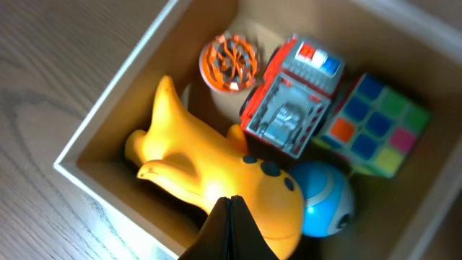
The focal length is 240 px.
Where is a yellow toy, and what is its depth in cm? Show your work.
Location: (196, 162)
Edges: (151, 125), (303, 212)
Apparent span = √((303 − 151)² + (212 − 125)²) = 175 px
Real span ≈ 12.1 cm
Depth = focal length × real span / apparent span = 240 × 12.1 / 175 = 16.6 cm
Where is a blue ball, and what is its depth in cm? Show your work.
Location: (321, 180)
Edges: (315, 161), (332, 233)
Apparent span = √((332 − 315)² + (233 − 161)²) = 74 px
Real span ≈ 5.3 cm
Depth = focal length × real span / apparent span = 240 × 5.3 / 74 = 17.2 cm
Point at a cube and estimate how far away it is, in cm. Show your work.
Location: (371, 131)
Edges: (337, 106), (409, 152)
Apparent span = √((409 − 337)² + (152 − 106)²) = 85 px
Real span ≈ 5.9 cm
Depth = focal length × real span / apparent span = 240 × 5.9 / 85 = 16.7 cm
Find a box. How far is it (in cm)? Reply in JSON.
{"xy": [405, 202], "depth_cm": 14.1}
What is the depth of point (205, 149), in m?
0.160
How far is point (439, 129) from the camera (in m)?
0.155
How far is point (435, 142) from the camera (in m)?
0.150
